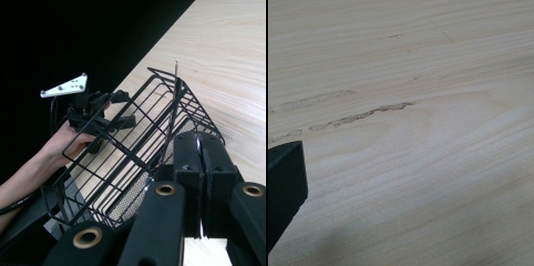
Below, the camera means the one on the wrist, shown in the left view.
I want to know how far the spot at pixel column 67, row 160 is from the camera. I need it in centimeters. ~50.4 centimeters.
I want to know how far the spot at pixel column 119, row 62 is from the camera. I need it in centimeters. ~121.8 centimeters.
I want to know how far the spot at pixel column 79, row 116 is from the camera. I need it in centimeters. ~46.2 centimeters.
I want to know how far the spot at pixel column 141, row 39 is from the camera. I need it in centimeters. ~121.6 centimeters.
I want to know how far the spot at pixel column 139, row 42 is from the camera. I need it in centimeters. ~121.8 centimeters.
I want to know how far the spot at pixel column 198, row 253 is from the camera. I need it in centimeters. ~28.3 centimeters.
